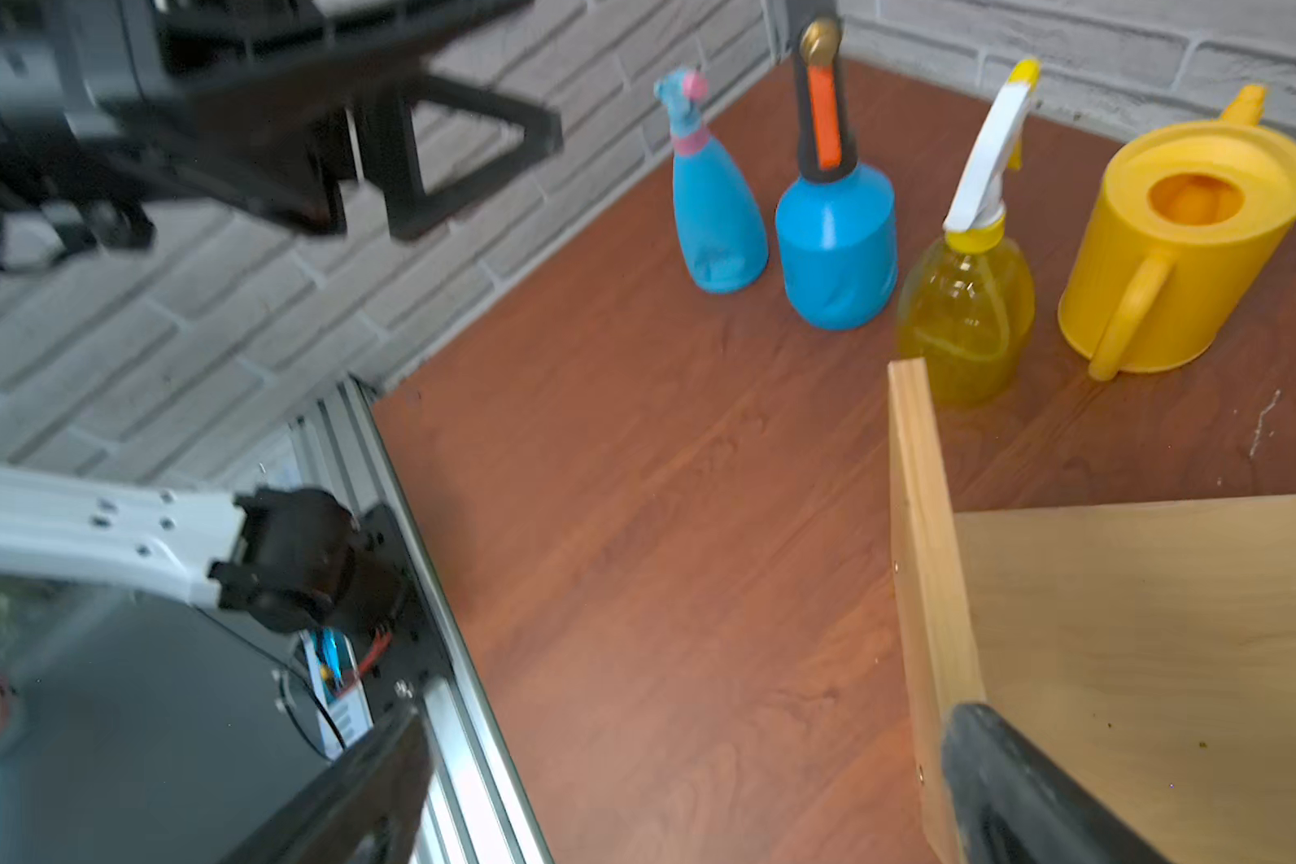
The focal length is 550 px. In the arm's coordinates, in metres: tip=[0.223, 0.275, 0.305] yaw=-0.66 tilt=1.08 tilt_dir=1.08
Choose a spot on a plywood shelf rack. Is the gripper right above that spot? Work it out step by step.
Plywood shelf rack: at (1204, 666)
Where the gripper would land: (835, 798)
Offset right in the image ~ 0.178 m
Offset up in the image ~ 0.047 m
Image right, in the arm's axes = (cos(yaw), sin(yaw)) = (cos(-0.66), sin(-0.66)) = (0.790, -0.613)
Image up, in the arm's axes = (-sin(yaw), cos(yaw)) = (0.613, 0.790)
Move = offset right * image right + offset up * image up = 0.178 * (0.790, -0.613) + 0.047 * (0.613, 0.790) = (0.169, -0.072) m
Goal = tip + move = (0.223, 0.275) + (0.169, -0.072) = (0.392, 0.203) m
Distance to move = sqrt(0.169**2 + (-0.072)**2) = 0.184 m
Lined up (within 0.02 m)? 0.184 >= 0.02, so no
